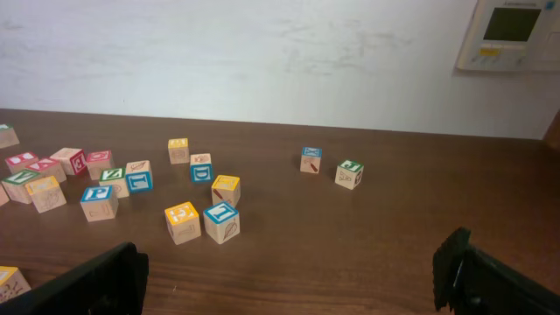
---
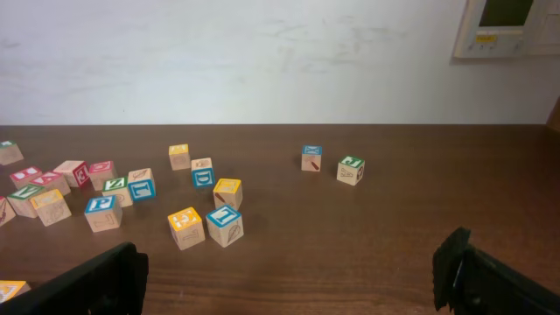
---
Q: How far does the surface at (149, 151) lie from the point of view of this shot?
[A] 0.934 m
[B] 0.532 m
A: [B] 0.532 m
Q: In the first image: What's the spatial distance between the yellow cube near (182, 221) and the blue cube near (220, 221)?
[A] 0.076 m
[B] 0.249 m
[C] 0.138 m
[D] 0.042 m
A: [D] 0.042 m
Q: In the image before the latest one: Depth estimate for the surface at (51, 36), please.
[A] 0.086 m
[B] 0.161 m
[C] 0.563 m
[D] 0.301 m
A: [C] 0.563 m
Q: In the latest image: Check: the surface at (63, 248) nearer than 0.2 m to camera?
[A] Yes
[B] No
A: [B] No
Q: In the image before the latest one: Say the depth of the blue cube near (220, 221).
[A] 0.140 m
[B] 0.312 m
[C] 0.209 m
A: [B] 0.312 m
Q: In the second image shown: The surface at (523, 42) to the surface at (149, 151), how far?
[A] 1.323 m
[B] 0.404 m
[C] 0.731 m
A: [C] 0.731 m
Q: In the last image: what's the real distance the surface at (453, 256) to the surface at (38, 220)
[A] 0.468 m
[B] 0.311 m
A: [A] 0.468 m
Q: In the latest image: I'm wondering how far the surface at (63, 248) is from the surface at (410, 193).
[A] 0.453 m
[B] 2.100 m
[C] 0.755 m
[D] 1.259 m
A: [A] 0.453 m
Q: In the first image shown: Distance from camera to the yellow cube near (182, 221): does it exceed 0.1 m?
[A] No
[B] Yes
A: [B] Yes
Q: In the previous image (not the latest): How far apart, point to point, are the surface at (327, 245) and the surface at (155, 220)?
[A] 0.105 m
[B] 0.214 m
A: [B] 0.214 m
